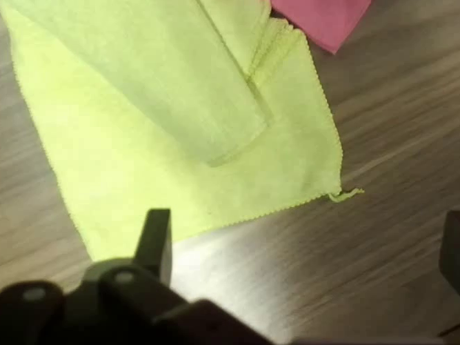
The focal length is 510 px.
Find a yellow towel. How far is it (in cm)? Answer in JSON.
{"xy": [172, 93], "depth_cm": 24.6}
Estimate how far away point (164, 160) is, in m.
0.29
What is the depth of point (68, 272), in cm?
30.5
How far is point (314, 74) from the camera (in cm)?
28.5
